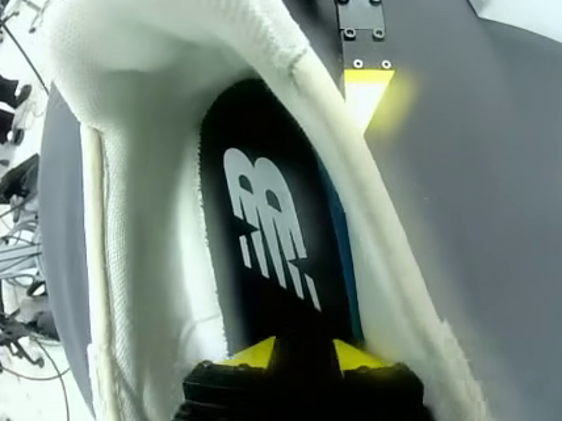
[request] Which one's nearer, the point at (500, 270) or the point at (293, 3)?
[reply] the point at (500, 270)
[request] depth of the point at (500, 300)
[reply] 0.116 metres
[request] Camera-to-point at (537, 194) range?
[reply] 0.115 metres
[request] How far away does the point at (478, 186) sit from the point where this was shot?
[reply] 0.122 metres
[request] Compute the depth of the point at (462, 201) in camera coordinates.
[reply] 0.123 metres
[request] Find the depth of the point at (473, 150).
[reply] 0.123 metres
